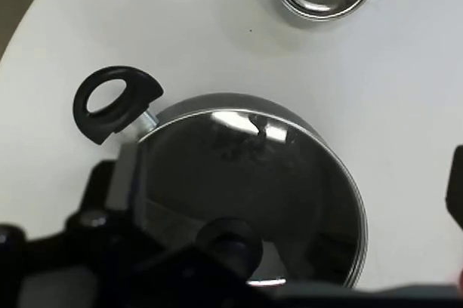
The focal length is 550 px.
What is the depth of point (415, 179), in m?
0.604
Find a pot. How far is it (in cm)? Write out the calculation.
Location: (249, 192)
Opposite edges: (73, 109), (366, 239)
Span in the image = √((366 − 73)² + (239 − 109)²) = 321 px
True span ≈ 28.8 cm
Depth = focal length × true span / span in the image = 550 × 28.8 / 321 = 49.3 cm
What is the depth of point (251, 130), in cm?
49.6
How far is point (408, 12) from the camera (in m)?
0.565
